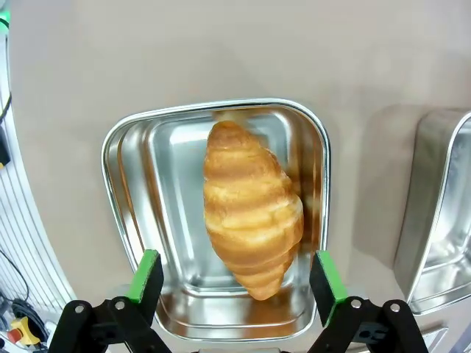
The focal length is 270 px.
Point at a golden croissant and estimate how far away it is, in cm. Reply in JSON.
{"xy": [250, 216], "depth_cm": 16.2}
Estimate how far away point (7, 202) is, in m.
0.39
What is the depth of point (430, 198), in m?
0.15
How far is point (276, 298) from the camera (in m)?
0.22
